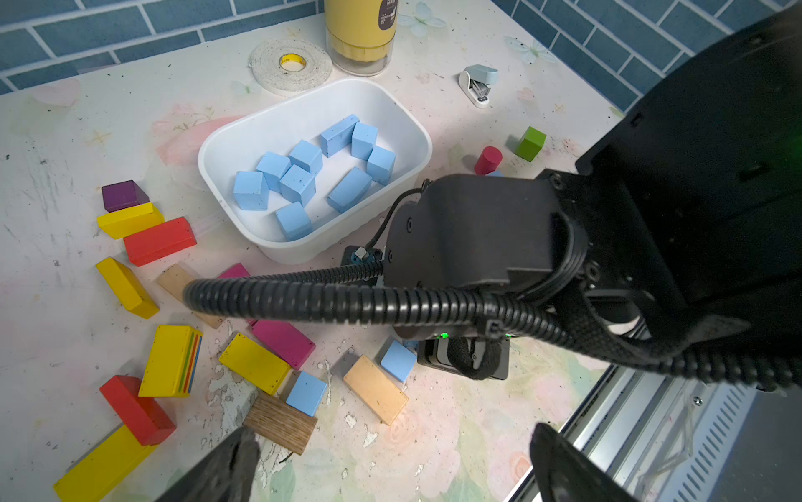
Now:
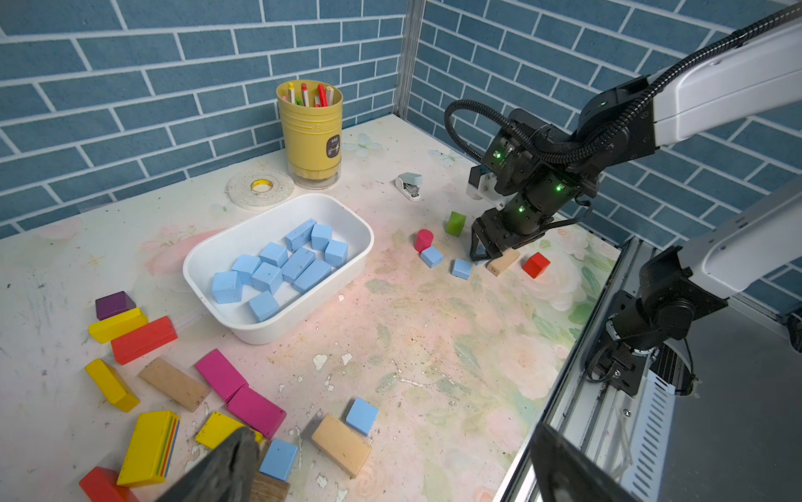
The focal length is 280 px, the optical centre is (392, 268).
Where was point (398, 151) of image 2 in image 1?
[466, 34]
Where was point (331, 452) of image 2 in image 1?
[363, 396]
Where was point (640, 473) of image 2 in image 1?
[698, 466]
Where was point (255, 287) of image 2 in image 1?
[284, 195]
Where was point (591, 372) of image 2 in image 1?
[661, 353]
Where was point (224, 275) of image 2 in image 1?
[247, 175]
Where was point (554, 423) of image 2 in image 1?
[609, 400]
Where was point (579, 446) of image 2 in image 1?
[634, 427]
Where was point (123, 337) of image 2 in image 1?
[137, 235]
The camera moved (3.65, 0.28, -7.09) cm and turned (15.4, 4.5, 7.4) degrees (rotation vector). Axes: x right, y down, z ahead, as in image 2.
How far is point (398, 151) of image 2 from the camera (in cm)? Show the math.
Match in image 1: (466, 34)
Lens distortion: small, but non-square pixels can throw off triangulation
Estimated depth ≈ 73.5 cm
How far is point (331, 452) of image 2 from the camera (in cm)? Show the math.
Match in image 1: (363, 396)
Lens distortion: small, but non-square pixels can throw off triangulation
Estimated depth ≈ 28.8 cm
